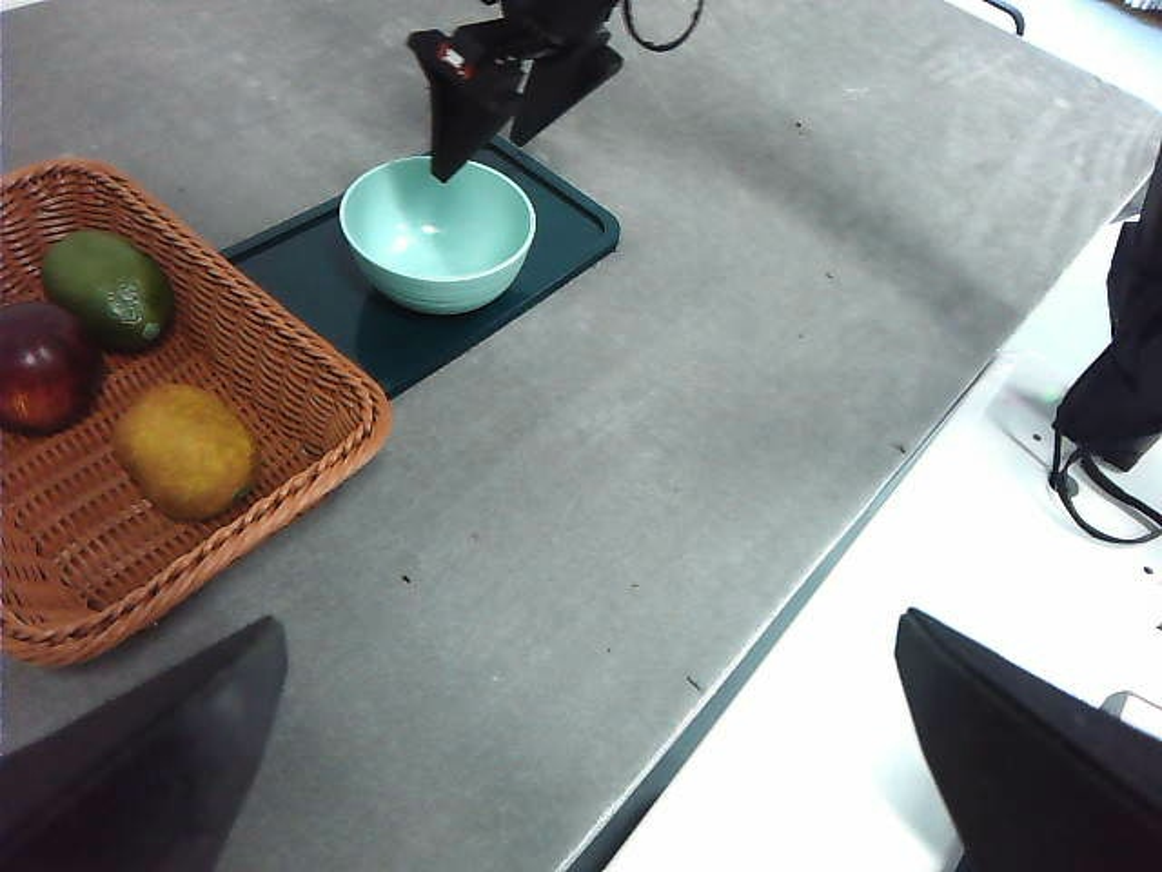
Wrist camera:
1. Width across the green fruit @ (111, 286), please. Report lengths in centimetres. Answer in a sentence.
To grasp the green fruit @ (111, 286), the gripper must open about 4.9 cm.
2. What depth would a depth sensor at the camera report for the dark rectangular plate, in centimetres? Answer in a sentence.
Looking through the camera, the dark rectangular plate is about 61.2 cm away.
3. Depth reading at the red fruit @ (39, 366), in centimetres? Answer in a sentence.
The camera is separated from the red fruit @ (39, 366) by 41.0 cm.
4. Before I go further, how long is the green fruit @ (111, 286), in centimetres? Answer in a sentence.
The length of the green fruit @ (111, 286) is about 7.6 cm.
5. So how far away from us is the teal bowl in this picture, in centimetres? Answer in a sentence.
From the lens, the teal bowl is about 57.3 cm away.
